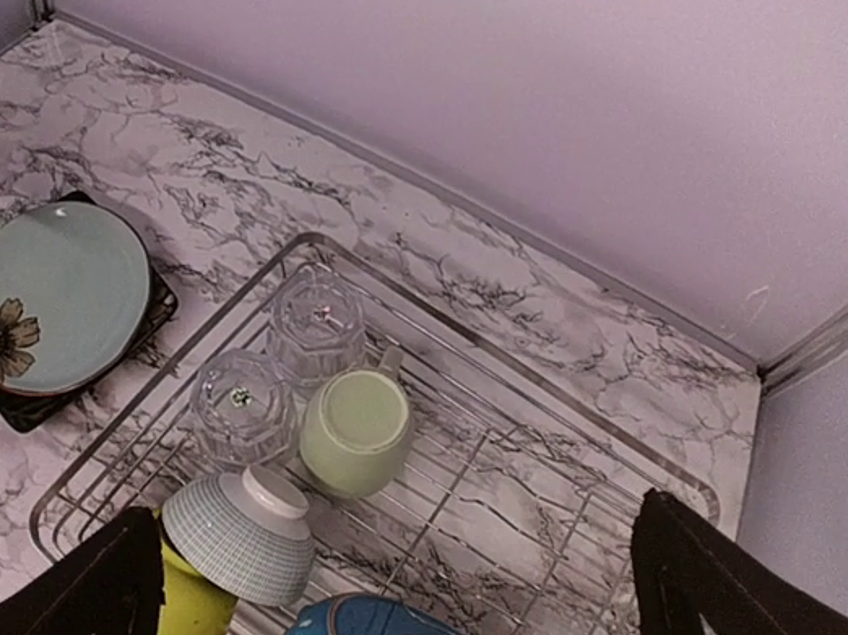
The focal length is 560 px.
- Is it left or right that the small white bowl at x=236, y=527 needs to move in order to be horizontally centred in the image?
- right
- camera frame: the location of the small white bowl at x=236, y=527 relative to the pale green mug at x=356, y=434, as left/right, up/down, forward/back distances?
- 7.1 cm left; 5.2 cm down; 3.1 cm back
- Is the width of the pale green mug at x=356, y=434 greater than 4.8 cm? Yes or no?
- yes
